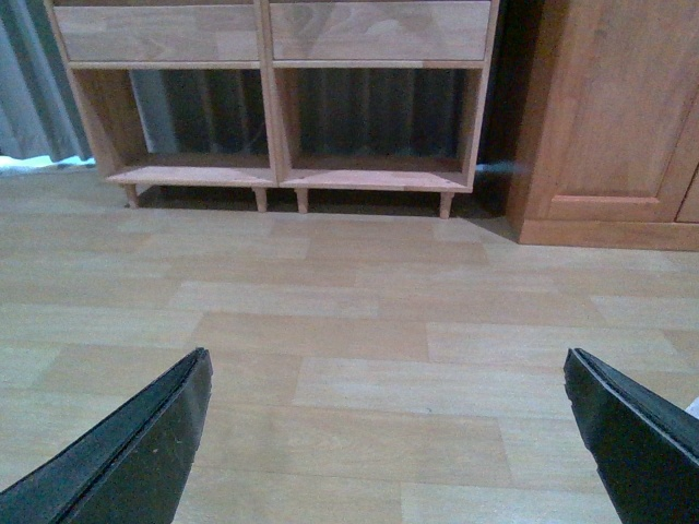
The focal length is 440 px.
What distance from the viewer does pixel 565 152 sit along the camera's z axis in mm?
1087

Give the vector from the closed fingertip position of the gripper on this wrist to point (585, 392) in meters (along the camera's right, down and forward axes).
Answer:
(0.043, 0.005, -0.008)

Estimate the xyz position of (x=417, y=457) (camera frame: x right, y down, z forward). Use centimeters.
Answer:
(10.4, 29.3, 66.2)

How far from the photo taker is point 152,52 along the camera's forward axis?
115.2 cm

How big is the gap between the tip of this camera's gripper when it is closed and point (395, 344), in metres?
0.791

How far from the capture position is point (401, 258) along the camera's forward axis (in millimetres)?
1130

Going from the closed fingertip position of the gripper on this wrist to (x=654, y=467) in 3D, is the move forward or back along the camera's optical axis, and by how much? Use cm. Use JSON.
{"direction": "back", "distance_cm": 2.5}

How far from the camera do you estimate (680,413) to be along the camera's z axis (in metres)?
0.077

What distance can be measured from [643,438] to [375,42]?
3.884 ft

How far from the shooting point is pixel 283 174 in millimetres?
1365

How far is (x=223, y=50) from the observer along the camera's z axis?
1.142m

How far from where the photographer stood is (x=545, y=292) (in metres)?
1.005

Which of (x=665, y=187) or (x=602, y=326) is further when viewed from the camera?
(x=665, y=187)

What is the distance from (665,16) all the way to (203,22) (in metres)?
1.069

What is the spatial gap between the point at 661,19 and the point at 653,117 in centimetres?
21.2

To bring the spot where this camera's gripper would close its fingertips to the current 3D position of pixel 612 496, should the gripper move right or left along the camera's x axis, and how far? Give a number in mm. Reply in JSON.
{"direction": "right", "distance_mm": 45}

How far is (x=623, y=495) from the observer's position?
8.3cm

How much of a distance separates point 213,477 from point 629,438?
2.187 feet

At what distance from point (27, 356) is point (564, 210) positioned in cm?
128.8

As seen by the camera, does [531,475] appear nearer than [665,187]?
Yes

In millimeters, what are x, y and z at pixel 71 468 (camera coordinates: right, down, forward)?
(-42, 31, 65)

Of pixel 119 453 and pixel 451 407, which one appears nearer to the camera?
pixel 119 453

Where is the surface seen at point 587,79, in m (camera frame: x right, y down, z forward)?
(0.550, -0.435, 0.998)

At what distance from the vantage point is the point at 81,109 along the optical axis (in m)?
1.256

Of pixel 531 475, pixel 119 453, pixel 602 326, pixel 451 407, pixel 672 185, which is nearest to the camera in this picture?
pixel 119 453

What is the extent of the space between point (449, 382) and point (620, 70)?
0.818m

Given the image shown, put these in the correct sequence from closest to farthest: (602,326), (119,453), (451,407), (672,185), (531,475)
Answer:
(119,453) → (531,475) → (451,407) → (602,326) → (672,185)
